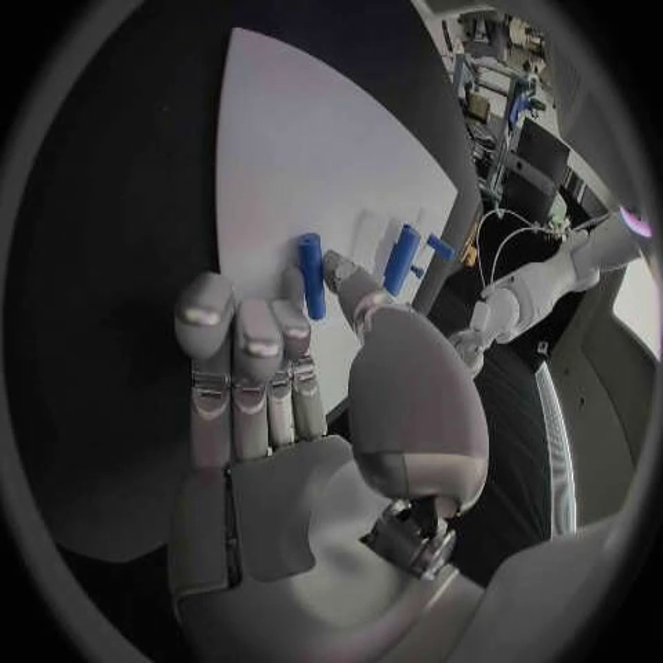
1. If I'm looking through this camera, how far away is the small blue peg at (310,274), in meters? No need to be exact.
0.13 m.
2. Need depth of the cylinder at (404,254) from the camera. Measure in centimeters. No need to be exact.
16 cm.
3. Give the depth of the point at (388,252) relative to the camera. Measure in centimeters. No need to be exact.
20 cm.
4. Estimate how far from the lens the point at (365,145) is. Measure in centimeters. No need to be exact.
10 cm.
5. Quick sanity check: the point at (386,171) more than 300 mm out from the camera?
No.
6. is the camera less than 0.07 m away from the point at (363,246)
No.
